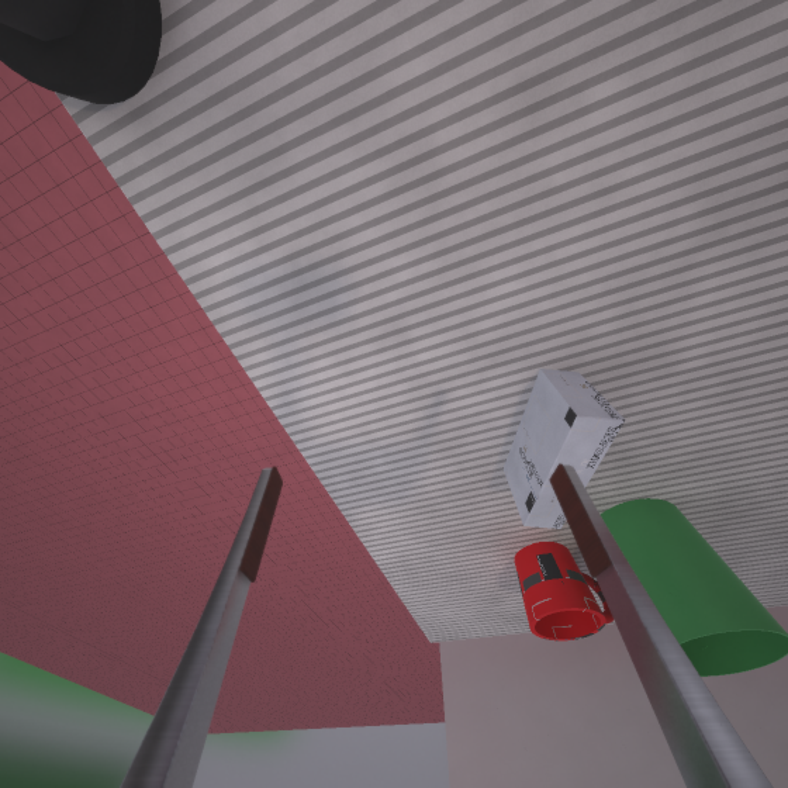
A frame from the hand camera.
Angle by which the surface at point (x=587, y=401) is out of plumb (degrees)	0
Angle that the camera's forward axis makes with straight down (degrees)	32
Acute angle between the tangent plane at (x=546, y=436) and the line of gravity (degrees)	0
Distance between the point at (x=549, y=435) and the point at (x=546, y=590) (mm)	199
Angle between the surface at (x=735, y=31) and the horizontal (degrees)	0
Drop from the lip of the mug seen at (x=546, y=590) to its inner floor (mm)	62
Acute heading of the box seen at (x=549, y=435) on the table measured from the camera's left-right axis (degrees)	85
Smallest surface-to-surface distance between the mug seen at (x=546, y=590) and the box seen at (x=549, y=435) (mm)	113
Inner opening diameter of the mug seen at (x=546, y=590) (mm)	63
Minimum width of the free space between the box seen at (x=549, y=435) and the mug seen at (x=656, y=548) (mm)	102
